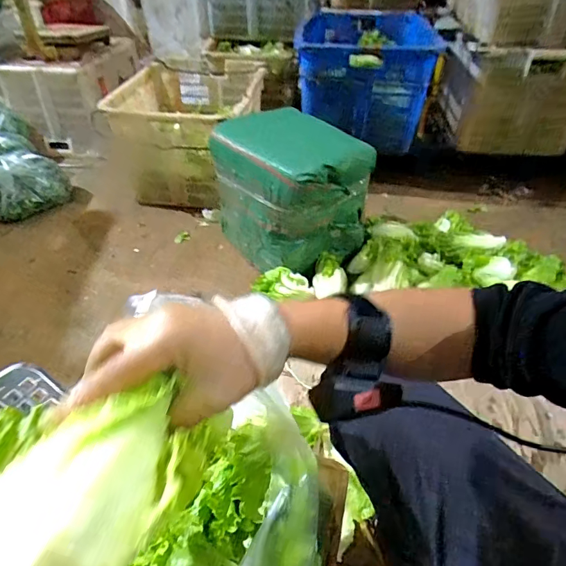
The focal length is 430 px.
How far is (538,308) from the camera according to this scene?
320mm

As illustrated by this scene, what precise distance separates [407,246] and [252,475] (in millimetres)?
1070

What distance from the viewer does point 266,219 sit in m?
1.158

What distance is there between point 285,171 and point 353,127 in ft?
3.111

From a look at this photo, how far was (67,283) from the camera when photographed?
1.250 m

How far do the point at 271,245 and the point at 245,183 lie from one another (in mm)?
188

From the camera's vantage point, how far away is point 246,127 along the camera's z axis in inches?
48.05

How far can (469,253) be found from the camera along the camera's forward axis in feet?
4.091

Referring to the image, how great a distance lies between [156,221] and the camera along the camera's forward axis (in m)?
1.540

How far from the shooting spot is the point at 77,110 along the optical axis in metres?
1.866

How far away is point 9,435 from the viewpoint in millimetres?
273

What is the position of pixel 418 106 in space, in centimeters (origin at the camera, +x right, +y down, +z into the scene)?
(54.4, -70.6, 179.2)

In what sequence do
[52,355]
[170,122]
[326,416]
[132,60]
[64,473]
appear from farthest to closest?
1. [132,60]
2. [170,122]
3. [52,355]
4. [326,416]
5. [64,473]

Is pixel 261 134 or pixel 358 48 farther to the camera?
pixel 358 48

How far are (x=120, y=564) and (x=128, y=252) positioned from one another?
51.50 inches

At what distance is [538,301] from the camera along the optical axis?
32.2 centimetres

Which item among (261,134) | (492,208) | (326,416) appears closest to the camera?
(326,416)

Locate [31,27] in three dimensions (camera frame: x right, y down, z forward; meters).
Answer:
(-1.019, -1.030, 1.780)

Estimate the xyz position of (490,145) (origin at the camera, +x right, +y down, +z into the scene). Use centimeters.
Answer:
(90.0, -59.2, 192.2)

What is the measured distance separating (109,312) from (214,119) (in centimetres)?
65.9

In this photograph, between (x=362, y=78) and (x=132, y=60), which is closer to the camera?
(x=362, y=78)

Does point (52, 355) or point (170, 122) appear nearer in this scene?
point (52, 355)

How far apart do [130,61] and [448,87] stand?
4.721 feet
